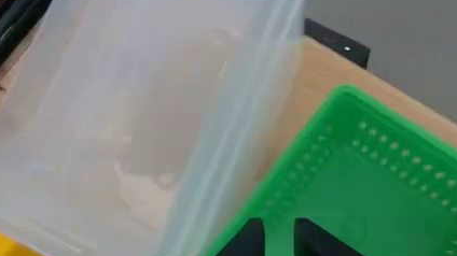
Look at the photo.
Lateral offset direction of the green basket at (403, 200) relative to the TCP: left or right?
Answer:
right
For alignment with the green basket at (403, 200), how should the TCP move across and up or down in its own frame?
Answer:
right: 85 mm, down: 37 mm
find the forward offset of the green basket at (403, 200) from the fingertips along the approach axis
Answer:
100 mm
